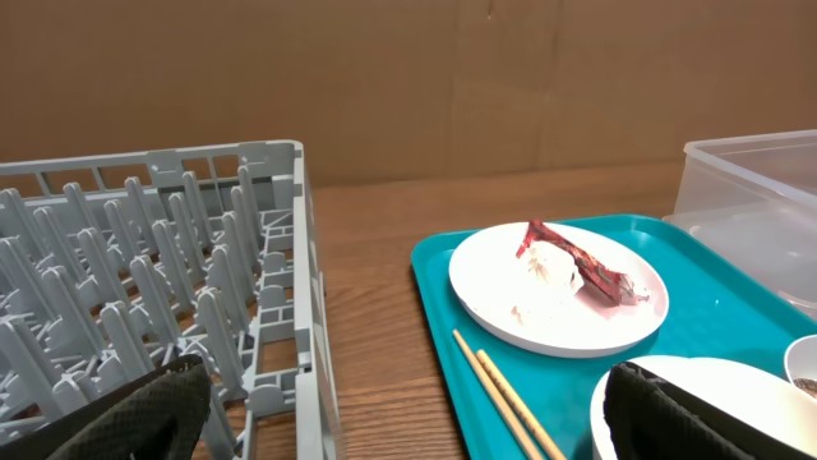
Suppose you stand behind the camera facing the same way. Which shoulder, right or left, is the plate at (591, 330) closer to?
right
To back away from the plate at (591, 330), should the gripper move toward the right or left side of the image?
left
